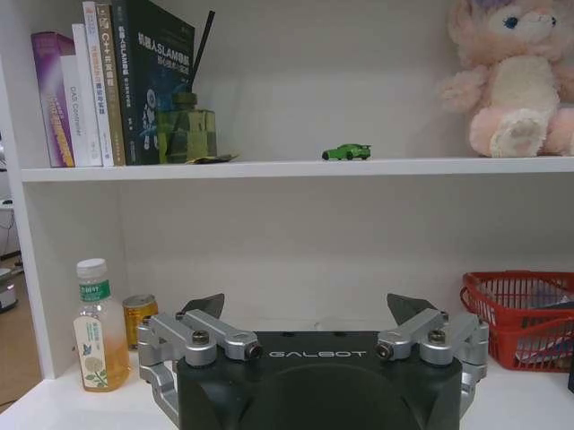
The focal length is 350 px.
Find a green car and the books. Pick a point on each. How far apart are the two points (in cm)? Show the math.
Green car: pixel (347, 152), depth ≈ 53.4 cm
Books: pixel (112, 82), depth ≈ 53.0 cm
Difference across the image ≈ 37.1 cm
Depth difference = 53.4 - 53.0 = 0.4 cm
Total distance = √(difference across the image² + depth difference²) = √(37.1² + 0.4²) = 37.1 cm
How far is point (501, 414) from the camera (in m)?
0.483
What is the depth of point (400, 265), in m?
0.728
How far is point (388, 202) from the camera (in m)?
0.706
